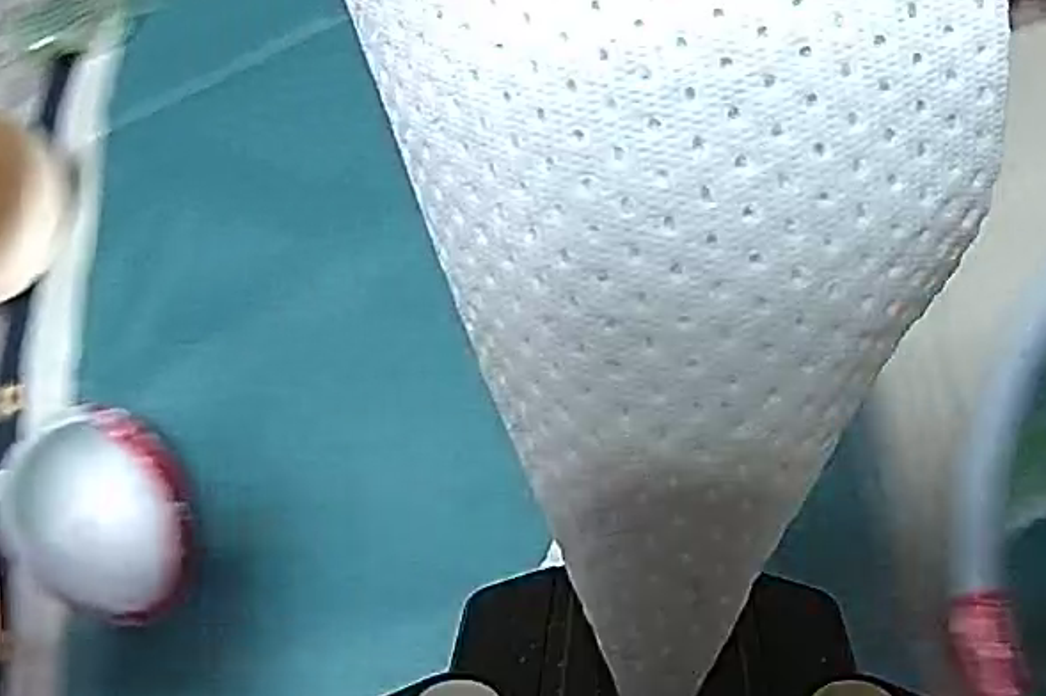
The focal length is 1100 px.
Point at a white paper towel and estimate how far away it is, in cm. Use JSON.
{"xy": [702, 217], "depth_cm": 6.5}
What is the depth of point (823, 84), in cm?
6.3
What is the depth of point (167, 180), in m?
0.36
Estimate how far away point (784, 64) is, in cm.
6.2
